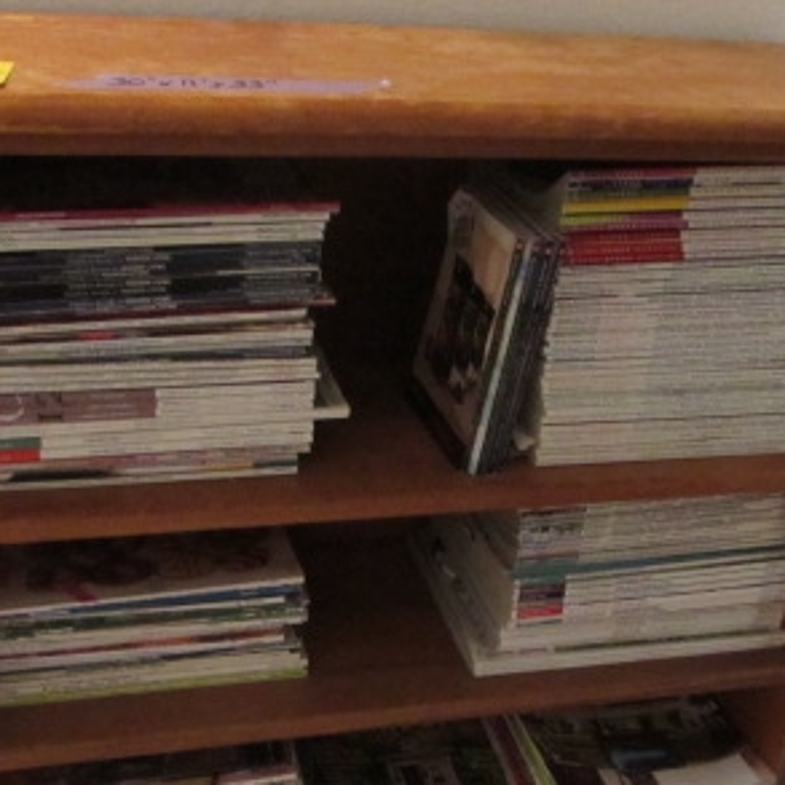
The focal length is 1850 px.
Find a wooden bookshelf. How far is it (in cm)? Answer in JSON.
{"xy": [384, 446], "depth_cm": 142.0}
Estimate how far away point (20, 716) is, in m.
1.411
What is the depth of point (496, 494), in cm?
137.4
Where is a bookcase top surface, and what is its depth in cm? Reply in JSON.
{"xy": [357, 92], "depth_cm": 121.6}
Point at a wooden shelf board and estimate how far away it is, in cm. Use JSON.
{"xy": [352, 486], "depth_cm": 135.9}
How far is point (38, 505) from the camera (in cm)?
129.8
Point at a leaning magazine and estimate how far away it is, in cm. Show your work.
Location: (483, 328)
Opposite edges: (467, 470), (499, 196)
Size in pixels = √((499 − 467)² + (470 − 196)²) = 276 px
Physical size ≈ 20.4 cm
Distance = focal length × physical size ÷ size in pixels = 1850 × 20.4 ÷ 276 = 136.7 cm
